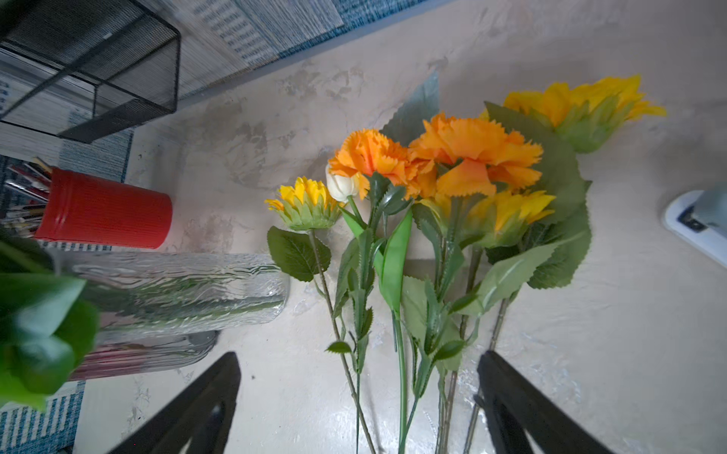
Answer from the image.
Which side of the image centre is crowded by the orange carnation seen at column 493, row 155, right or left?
right
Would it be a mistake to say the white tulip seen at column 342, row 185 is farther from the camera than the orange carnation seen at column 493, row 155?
no
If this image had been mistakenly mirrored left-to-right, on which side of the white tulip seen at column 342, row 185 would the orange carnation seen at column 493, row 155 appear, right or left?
left
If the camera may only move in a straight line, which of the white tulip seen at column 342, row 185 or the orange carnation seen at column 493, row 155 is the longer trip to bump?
the white tulip
